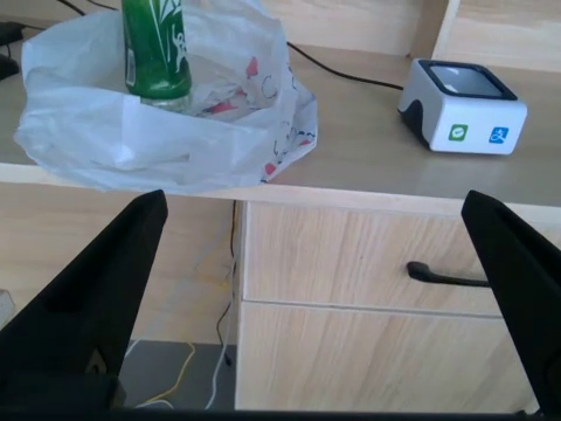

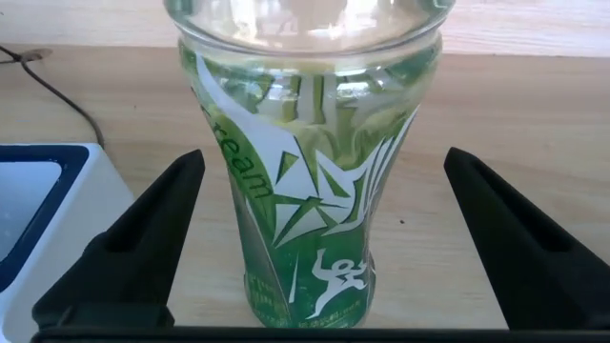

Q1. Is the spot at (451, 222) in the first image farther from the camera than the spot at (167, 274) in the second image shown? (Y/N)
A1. Y

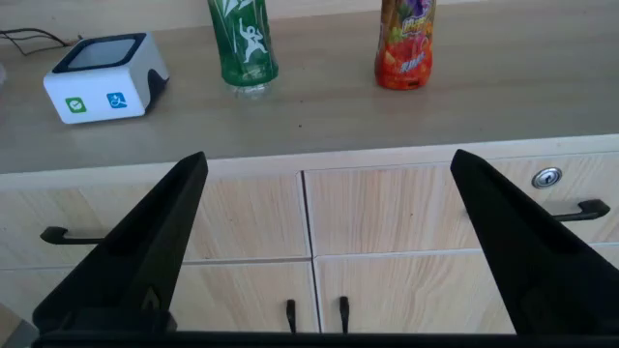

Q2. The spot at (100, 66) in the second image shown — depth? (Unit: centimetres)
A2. 36.4 cm

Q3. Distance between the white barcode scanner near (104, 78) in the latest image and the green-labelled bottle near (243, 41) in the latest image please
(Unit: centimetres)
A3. 12.7 cm

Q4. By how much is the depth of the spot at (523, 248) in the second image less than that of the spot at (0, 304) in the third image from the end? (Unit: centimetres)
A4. 97.3 cm

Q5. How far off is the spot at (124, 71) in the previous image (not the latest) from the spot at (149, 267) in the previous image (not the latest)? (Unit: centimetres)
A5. 35.3 cm

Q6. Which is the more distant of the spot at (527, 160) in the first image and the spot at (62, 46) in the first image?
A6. the spot at (527, 160) in the first image

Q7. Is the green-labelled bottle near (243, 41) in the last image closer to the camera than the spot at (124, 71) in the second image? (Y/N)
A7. Y

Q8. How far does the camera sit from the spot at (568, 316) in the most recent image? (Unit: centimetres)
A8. 6.8 cm

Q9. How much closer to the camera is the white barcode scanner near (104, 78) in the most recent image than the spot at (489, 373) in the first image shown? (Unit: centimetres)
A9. 17.5 cm

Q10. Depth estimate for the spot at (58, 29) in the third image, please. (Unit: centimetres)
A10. 63.8 cm

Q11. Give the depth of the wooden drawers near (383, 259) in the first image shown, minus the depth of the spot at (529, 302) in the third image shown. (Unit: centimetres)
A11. 26.5 cm

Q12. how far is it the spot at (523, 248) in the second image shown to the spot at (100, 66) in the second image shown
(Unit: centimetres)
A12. 43.7 cm

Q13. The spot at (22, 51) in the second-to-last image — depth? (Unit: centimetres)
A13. 40.3 cm

